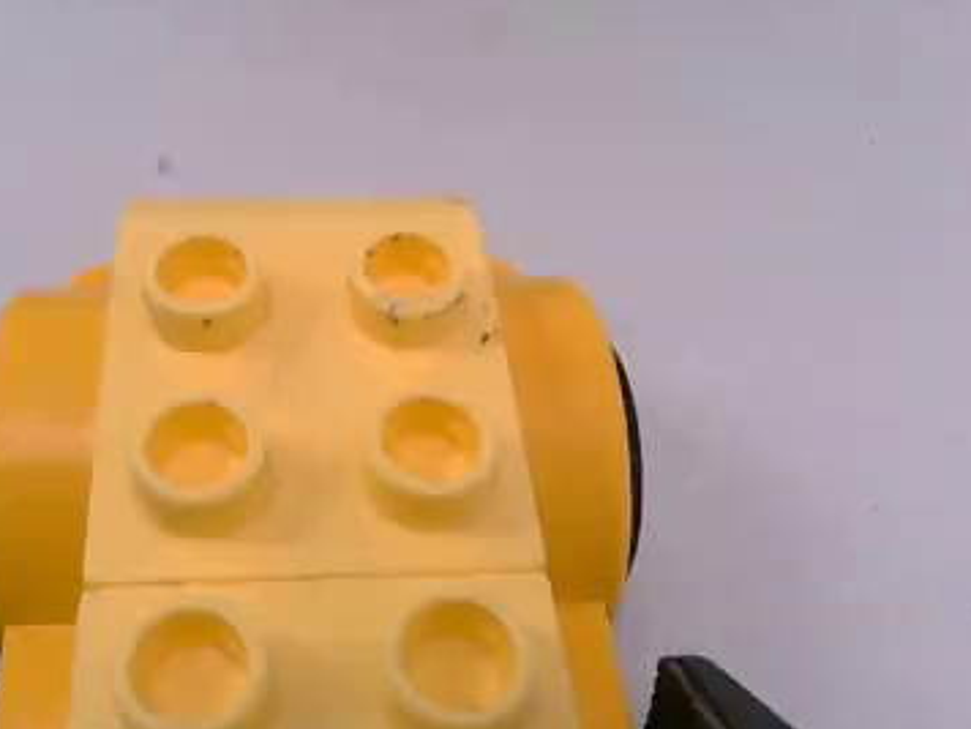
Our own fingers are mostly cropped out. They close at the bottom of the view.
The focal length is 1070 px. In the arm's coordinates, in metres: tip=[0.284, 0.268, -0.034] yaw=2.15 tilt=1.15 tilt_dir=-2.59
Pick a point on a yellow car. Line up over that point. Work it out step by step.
Yellow car: pixel (339, 566)
Spot straight below the gripper: (343, 724)
Offset right in the picture ≈ -0.002 m
Offset up in the picture ≈ 0.000 m
Picture right, in the arm's axes = (cos(yaw), sin(yaw)) = (cos(2.15), sin(2.15)) = (-0.547, 0.837)
Picture up, in the arm's axes = (-sin(yaw), cos(yaw)) = (-0.837, -0.547)
Move = offset right × picture right + offset up × picture up = -0.002 × (-0.547, 0.837) + 0.000 × (-0.837, -0.547) = (0.001, -0.002) m
New position = tip + move = (0.284, 0.268) + (0.001, -0.002) = (0.285, 0.266) m
Length of the move = √(0.001² + (-0.002)²) = 0.002 m
Lined up already (within 0.02 m)? 0.002 < 0.02, so yes
